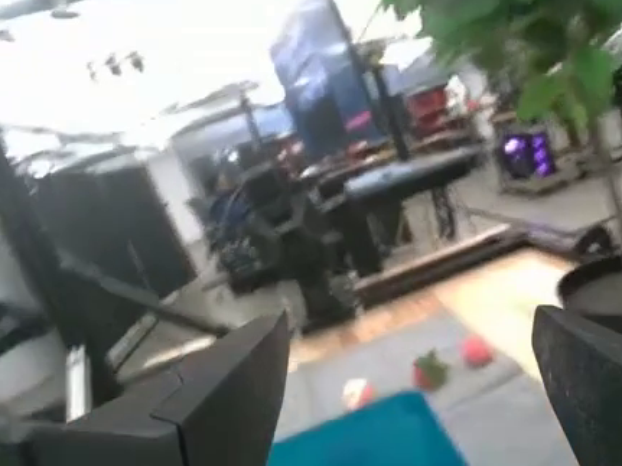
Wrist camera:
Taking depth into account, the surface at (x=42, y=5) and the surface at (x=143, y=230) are one hundred eighty-two centimetres apart.
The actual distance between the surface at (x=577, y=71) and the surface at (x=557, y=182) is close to four hundred sixty-four centimetres.
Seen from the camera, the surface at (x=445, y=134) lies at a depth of five hundred thirty-nine centimetres.
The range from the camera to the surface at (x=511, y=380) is forty-three centimetres.
